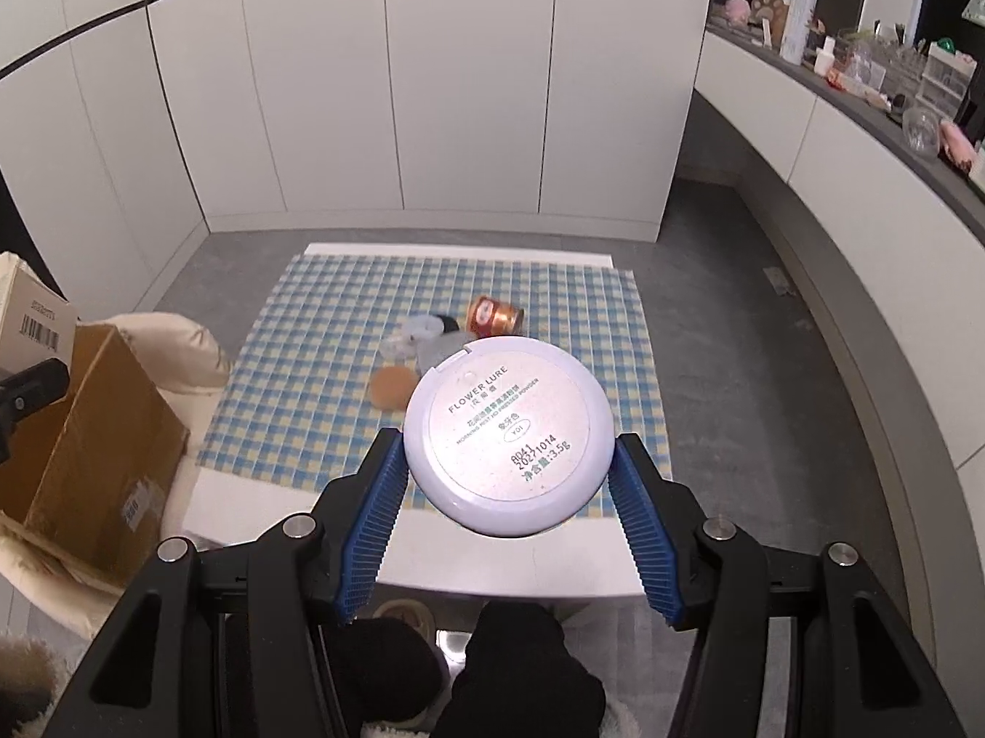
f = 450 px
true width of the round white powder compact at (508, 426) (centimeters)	5.3
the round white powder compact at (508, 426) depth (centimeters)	11.1
